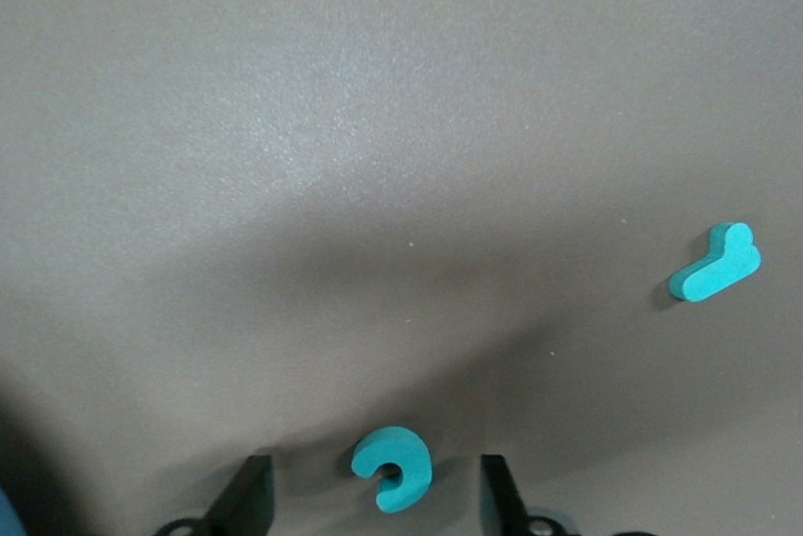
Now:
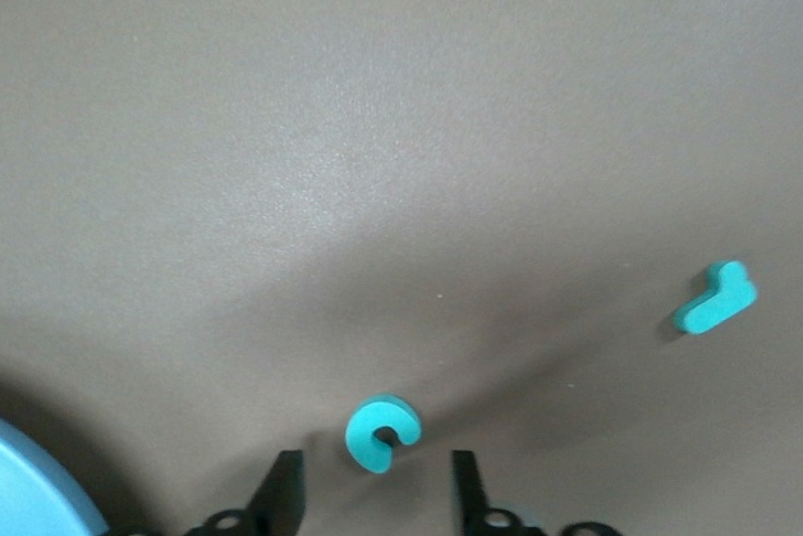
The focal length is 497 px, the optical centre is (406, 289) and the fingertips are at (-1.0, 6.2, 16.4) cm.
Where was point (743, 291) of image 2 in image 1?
[748, 256]
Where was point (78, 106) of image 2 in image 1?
out of view
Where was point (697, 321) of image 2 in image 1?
[696, 288]
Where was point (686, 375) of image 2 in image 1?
[679, 347]
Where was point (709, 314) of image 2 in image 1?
[709, 280]
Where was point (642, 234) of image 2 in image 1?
[642, 187]
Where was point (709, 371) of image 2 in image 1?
[704, 343]
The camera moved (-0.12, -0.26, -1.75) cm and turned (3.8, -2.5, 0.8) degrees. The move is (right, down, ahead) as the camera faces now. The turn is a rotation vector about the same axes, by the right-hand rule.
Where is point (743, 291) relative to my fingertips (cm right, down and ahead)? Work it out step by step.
Same point in image 1: (748, 256)
Lens distortion: small
With the camera's turn undone = (748, 256) rotated by (-3.8, 2.5, -0.8) degrees = (780, 283)
Disparity in x = 780 − 743 = 37 px
Pixels from centre = 780 − 406 = 374 px
Depth = (focal length × move right − pixels from centre × move ahead) ÷ disparity = (497 × (-0.12) − 374 × (-1.75)) ÷ 37 = (-59.64 − (-654.5)) ÷ 37 = 594.86 ÷ 37 = 16.1 cm
Right of the camera = (x − centre x) × depth ÷ focal length = (743 − 406) × 16.1 ÷ 497 = 10.9 cm
Down from the camera = (y − centre y) × depth ÷ focal length = (291 − 289) × 16.1 ÷ 497 = 0.1 cm
Offset = (right, down, depth) − fingertips = (10.9, 0.1, 16.1) − (-1.0, 6.2, 16.4) = (11.9, -6.1, -0.3) cm
If I closed now, would that point be between the fingertips? no
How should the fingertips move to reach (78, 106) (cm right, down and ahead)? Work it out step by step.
Same point in image 1: out of view, so can't triangulate
Depth by eye ≈ 16.1 cm
Right of the camera ≈ -10.8 cm
Down from the camera ≈ -6.0 cm
Offset = (right, down, depth) − fingertips = (-10.8, -6.0, 16.1) − (-1.0, 6.2, 16.4) = (-9.8, -12.2, -0.3) cm
If I closed now, would that point be between the fingertips? no
